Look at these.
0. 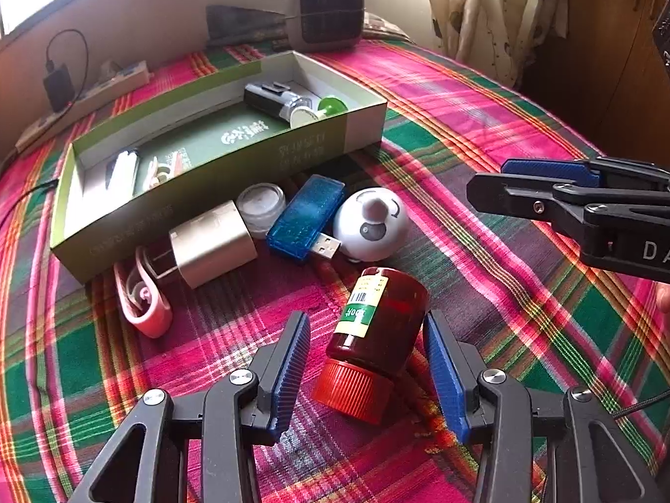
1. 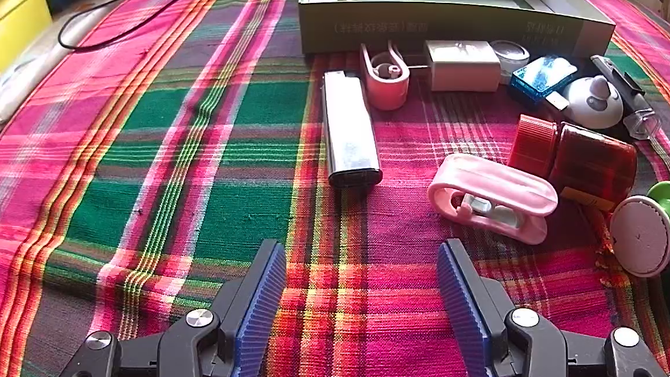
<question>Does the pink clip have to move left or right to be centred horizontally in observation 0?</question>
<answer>right</answer>
